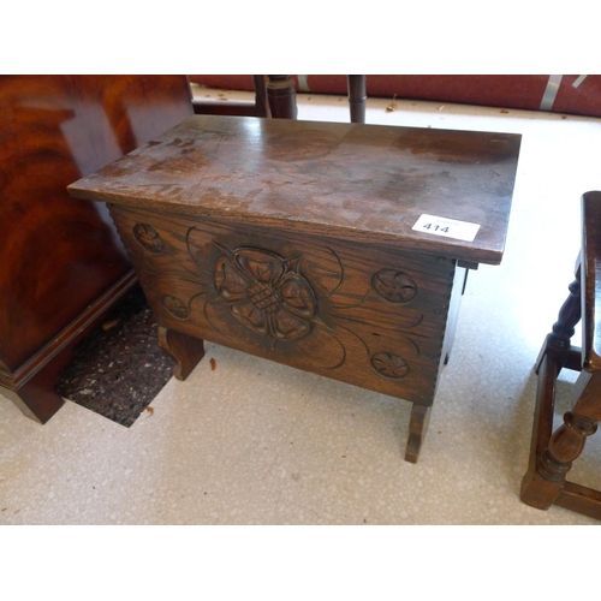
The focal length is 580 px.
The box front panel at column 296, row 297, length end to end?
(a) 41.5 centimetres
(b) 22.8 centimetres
(a)
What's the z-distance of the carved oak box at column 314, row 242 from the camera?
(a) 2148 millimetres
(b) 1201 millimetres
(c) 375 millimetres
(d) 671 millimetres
(d)
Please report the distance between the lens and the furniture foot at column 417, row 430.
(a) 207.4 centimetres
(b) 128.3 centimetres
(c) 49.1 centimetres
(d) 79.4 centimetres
(d)
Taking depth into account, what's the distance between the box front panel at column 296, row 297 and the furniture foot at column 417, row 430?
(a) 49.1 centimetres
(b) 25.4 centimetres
(b)
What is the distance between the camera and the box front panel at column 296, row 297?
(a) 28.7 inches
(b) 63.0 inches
(a)
